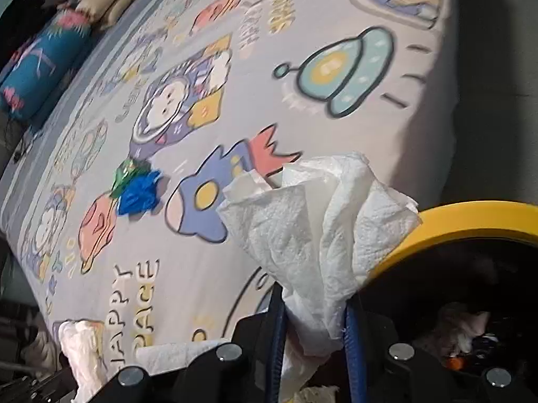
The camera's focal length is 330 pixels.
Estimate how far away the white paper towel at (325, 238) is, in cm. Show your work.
Real size ≈ 5.0 cm
Edges: (268, 275), (398, 191)
Size in the image = √((398 - 268)² + (275 - 191)²) = 155 px
Distance from the camera = focal length × real size / size in the image = 330 × 5.0 / 155 = 10.6 cm
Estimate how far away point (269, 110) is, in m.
0.41
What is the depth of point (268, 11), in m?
0.54
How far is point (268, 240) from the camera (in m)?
0.10
